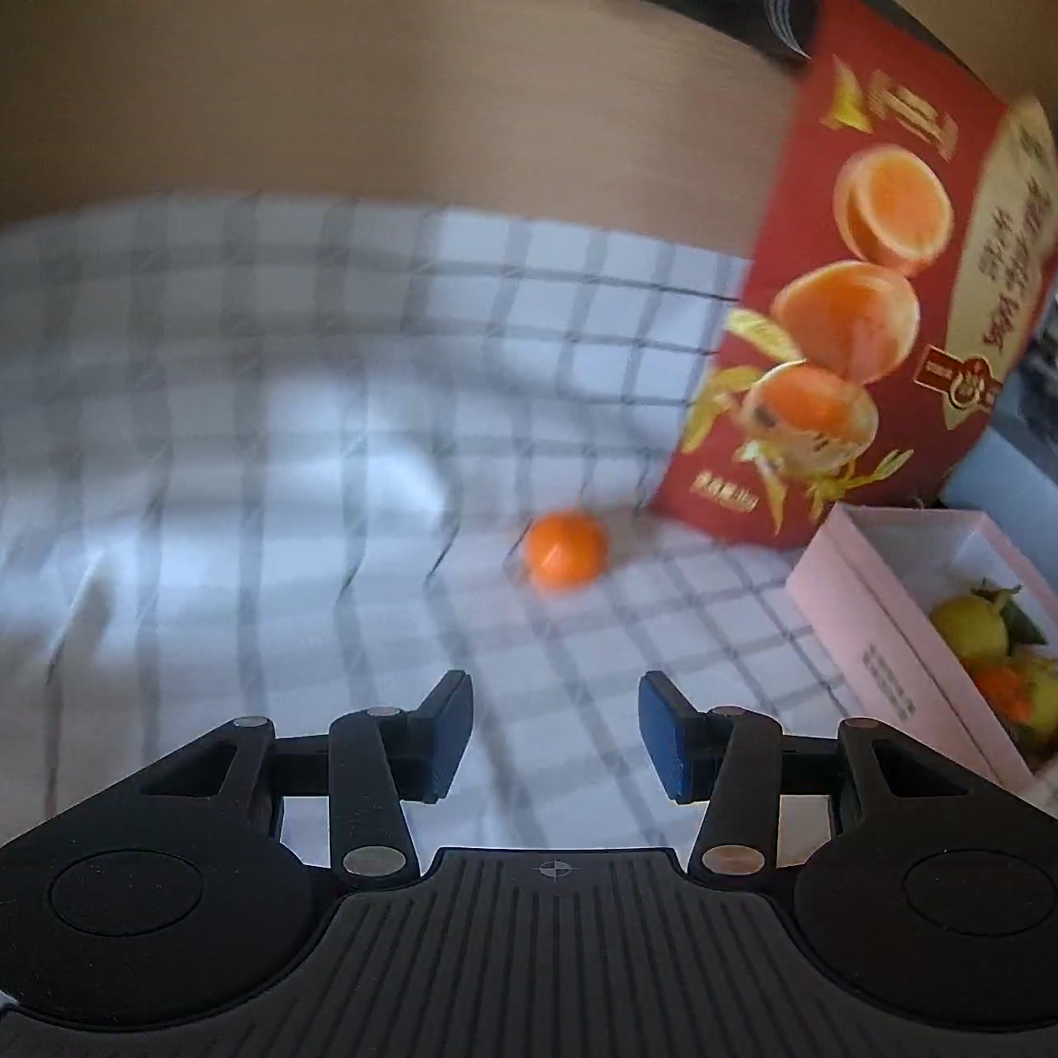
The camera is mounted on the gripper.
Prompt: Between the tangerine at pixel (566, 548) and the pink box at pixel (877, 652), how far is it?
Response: 0.181 m

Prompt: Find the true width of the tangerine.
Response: 0.044 m

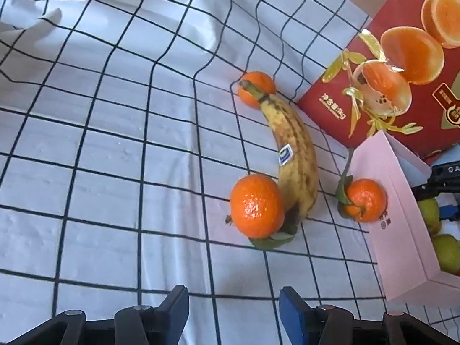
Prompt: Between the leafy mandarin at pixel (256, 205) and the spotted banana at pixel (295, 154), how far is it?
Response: 0.094 m

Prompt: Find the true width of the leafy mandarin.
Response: 0.035 m

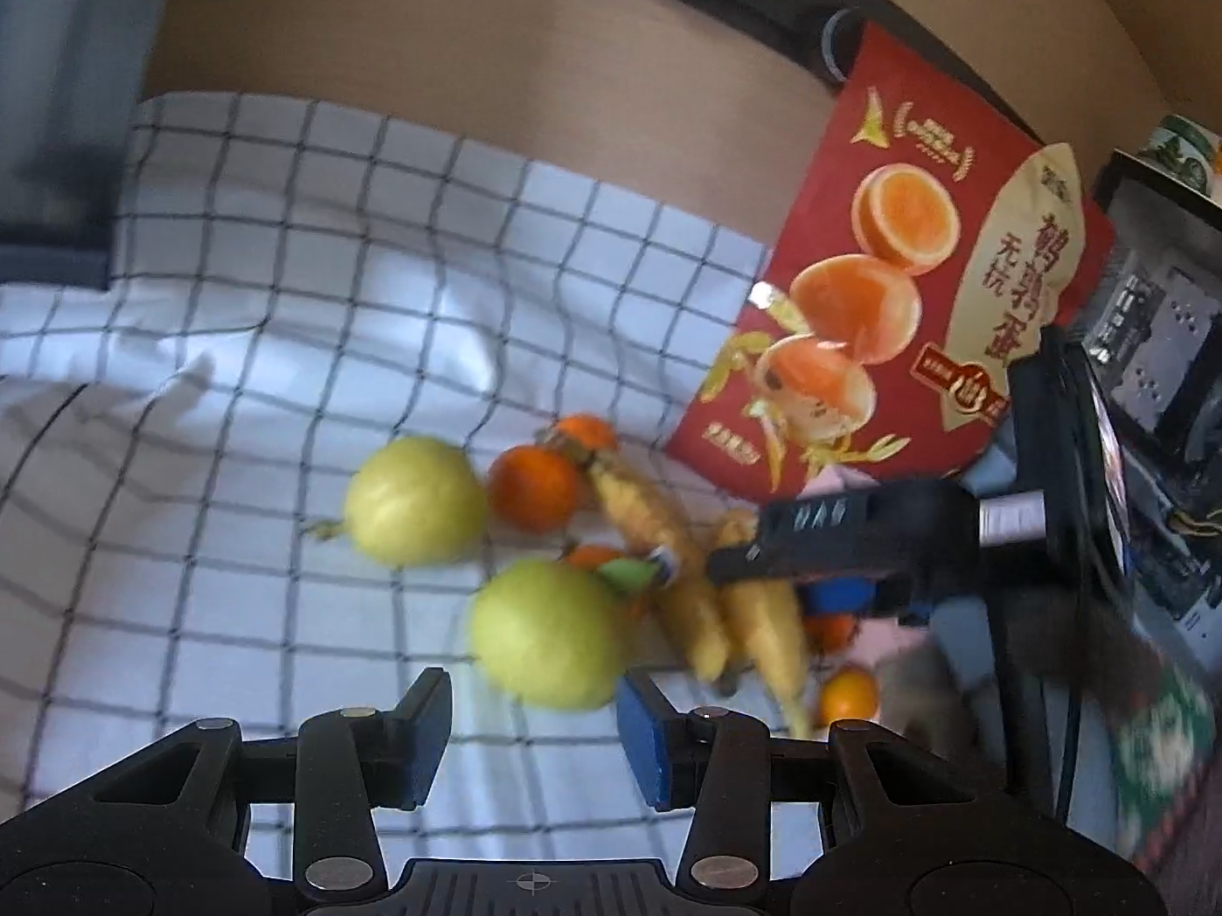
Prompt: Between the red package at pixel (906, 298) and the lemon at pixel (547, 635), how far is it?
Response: 0.324 m

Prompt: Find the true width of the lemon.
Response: 0.062 m

